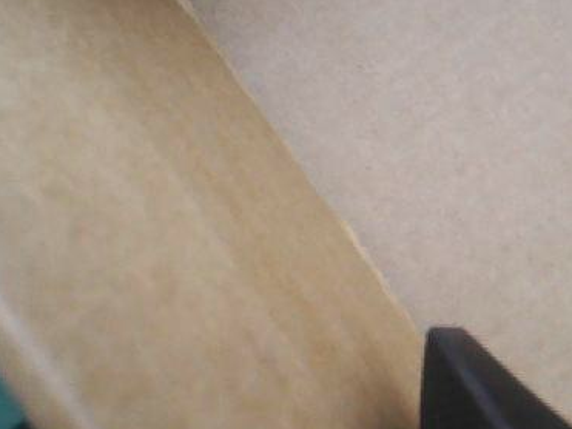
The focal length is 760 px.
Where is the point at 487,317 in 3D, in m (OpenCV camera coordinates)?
(0.046, 0.024, 0.177)

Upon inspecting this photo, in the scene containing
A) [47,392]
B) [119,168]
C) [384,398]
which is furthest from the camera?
[384,398]

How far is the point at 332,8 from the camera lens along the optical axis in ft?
0.560

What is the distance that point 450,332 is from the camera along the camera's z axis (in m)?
0.114

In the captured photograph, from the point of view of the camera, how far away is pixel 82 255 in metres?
0.077

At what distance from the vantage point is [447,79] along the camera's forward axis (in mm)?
171

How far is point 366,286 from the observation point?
159mm

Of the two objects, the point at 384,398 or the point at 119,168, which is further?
the point at 384,398

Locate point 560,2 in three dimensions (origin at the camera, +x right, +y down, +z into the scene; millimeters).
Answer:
(60, -47, 167)

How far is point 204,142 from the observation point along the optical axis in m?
0.125

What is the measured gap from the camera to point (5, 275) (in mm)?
66

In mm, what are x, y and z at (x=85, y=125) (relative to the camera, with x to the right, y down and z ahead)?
(-24, -11, 92)

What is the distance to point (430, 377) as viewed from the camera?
0.112 meters

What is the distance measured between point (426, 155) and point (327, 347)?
69 mm

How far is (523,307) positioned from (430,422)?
2.82 inches

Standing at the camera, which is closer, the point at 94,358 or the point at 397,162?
the point at 94,358

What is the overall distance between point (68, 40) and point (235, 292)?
0.040 meters

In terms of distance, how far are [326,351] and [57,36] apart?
0.197 feet

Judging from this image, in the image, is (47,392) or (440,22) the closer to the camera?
(47,392)

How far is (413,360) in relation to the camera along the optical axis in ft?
0.515

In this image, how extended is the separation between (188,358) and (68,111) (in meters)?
0.033

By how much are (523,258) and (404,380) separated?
0.048 meters

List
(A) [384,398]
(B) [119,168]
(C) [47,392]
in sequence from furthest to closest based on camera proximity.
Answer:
(A) [384,398] > (B) [119,168] > (C) [47,392]
